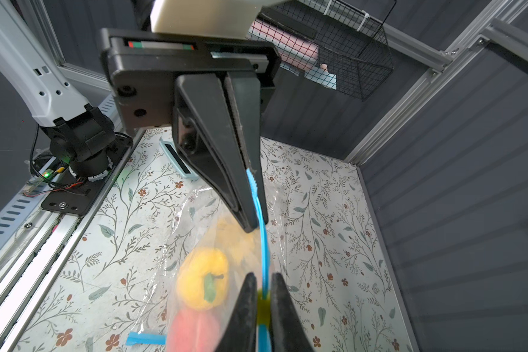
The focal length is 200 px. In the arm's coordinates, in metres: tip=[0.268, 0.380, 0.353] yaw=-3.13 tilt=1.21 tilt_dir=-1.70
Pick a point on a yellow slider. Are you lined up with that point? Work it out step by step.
Yellow slider: pixel (262, 303)
Where the gripper would land if it went straight down: (193, 335)
Error right in the picture ≈ -0.005 m (measured in the arm's xy plane; from this camera angle, the point appears right of the landing spot)
Error up in the picture ≈ -0.009 m (measured in the arm's xy plane; from this camera angle, the point appears above the landing spot)
Picture right, in the arm's axes = (cos(yaw), sin(yaw)) = (cos(-3.13), sin(-3.13)) = (-1.000, -0.012)
Picture up, in the arm's axes = (-sin(yaw), cos(yaw)) = (0.012, -1.000)
Move = error right × picture right + error up × picture up = -0.005 × (-1.000, -0.012) + (-0.009) × (0.012, -1.000) = (0.005, 0.009) m
Target = tip + move = (0.268, 0.380) + (0.005, 0.009) = (0.273, 0.389) m
Distance to move = √(0.005² + 0.009²) = 0.010 m
Lined up (within 0.02 m)? 0.010 < 0.02, so yes
